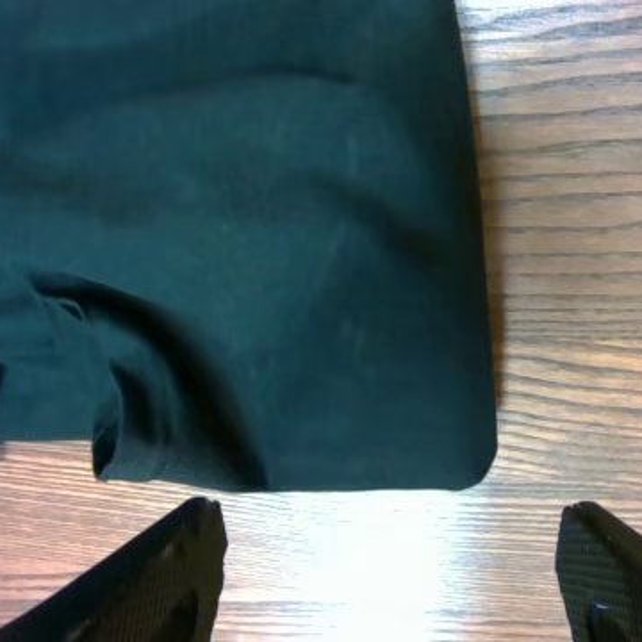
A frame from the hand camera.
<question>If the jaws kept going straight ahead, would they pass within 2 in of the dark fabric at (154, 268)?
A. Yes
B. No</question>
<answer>B. No</answer>
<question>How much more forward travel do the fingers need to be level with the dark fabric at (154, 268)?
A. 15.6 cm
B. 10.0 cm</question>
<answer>A. 15.6 cm</answer>
